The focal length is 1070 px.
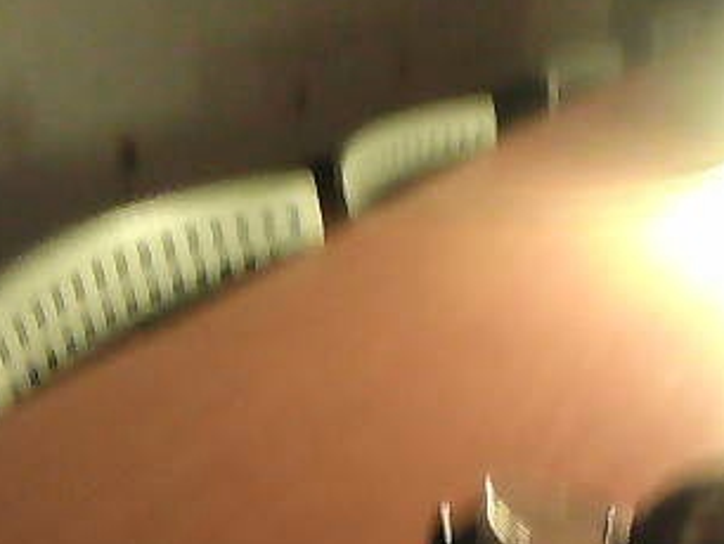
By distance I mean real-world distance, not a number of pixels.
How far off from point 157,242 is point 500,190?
1.701ft

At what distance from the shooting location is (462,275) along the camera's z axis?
1.122 m

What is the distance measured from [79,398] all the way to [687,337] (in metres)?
0.526

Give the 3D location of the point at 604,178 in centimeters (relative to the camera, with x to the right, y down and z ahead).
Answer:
(33.6, -13.1, 148.0)

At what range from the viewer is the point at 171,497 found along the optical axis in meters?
0.720

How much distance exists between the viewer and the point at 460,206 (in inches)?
53.32

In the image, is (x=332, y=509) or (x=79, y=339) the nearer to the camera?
(x=332, y=509)

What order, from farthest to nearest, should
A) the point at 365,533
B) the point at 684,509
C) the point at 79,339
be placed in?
the point at 79,339
the point at 365,533
the point at 684,509

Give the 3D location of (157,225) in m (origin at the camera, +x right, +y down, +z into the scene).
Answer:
(-0.197, -0.044, 1.086)

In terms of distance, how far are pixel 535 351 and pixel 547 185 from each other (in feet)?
1.785

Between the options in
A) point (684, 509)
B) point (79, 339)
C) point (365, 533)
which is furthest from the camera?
point (79, 339)

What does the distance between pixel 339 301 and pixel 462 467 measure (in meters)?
0.335

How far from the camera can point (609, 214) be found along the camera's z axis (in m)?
1.322

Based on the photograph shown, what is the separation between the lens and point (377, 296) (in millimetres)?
1064

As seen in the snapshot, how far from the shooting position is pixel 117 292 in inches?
40.33

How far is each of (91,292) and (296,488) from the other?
35.6 centimetres

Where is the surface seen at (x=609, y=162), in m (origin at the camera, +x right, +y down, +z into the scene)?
(0.362, -0.163, 1.564)

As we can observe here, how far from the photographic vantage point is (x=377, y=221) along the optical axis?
1291mm

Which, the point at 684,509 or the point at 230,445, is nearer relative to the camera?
the point at 684,509

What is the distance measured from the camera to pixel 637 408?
0.830m

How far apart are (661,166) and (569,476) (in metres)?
0.901

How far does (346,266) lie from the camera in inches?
45.13
